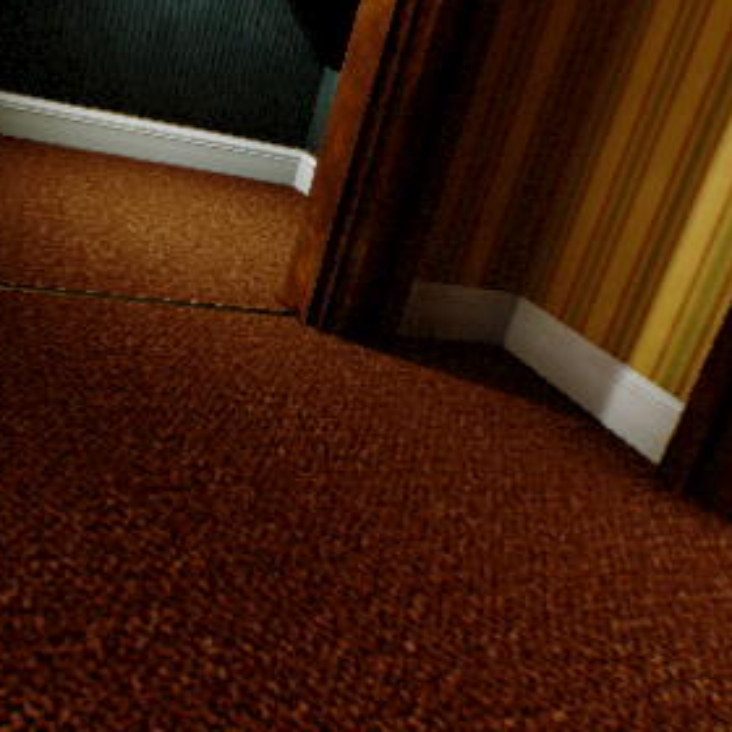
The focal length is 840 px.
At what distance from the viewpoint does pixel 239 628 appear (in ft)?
3.60

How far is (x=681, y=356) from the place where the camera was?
1.96 metres

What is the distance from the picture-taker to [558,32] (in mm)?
2078

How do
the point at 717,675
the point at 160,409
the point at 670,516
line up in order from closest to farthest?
1. the point at 717,675
2. the point at 160,409
3. the point at 670,516

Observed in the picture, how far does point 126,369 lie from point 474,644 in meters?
0.84

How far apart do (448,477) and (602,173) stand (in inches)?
39.1

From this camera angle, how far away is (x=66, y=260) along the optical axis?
2079mm

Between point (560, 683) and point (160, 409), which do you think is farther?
point (160, 409)

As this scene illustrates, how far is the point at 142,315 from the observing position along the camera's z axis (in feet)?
6.25

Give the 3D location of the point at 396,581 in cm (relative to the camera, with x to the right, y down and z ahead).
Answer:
(4, 31, 129)

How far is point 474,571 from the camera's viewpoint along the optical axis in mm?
1382

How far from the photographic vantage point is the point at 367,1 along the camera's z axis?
77.8 inches

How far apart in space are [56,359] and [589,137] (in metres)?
1.47

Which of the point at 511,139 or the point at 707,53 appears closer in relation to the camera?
the point at 707,53

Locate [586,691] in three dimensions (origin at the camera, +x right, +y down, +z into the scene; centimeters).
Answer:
(29, 43, 121)

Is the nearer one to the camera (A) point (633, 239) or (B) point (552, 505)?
(B) point (552, 505)

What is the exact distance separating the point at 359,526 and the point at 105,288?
0.97m

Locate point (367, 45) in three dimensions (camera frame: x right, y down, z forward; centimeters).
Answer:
(0, -78, 196)

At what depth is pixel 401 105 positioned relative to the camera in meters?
1.93

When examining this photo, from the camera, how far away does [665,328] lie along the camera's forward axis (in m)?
2.00

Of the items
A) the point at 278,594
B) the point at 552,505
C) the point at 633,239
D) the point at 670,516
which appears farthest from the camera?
the point at 633,239

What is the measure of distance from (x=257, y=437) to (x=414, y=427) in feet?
1.27

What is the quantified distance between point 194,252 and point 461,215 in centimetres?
80
